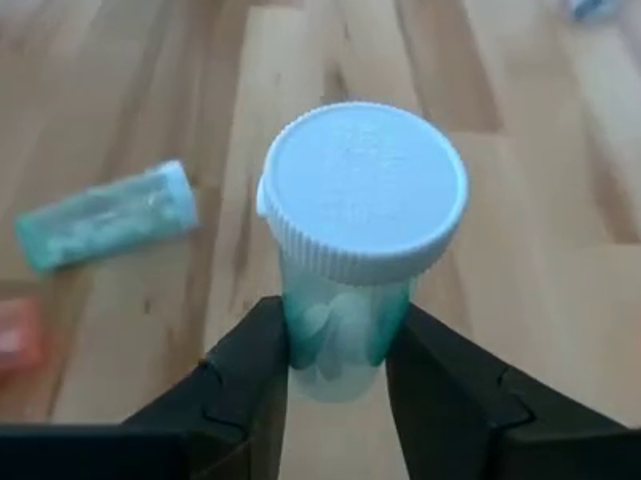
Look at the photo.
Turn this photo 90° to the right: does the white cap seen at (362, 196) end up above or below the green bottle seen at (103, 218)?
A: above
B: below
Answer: B
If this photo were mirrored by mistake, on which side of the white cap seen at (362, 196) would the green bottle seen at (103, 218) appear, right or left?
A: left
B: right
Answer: B
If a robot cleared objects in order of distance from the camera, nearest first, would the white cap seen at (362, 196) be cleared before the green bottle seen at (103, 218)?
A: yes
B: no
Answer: A
